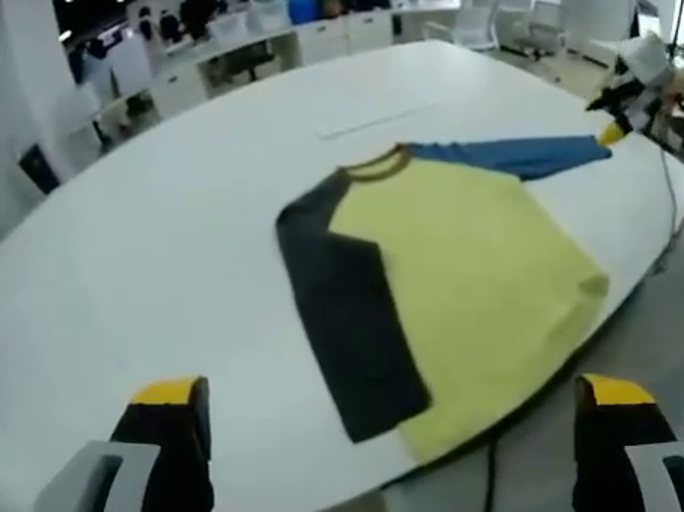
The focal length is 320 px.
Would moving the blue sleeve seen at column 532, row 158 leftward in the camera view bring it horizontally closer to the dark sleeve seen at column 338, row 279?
yes
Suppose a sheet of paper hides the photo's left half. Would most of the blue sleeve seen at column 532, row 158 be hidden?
no
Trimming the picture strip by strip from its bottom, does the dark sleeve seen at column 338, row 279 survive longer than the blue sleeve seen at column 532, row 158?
no
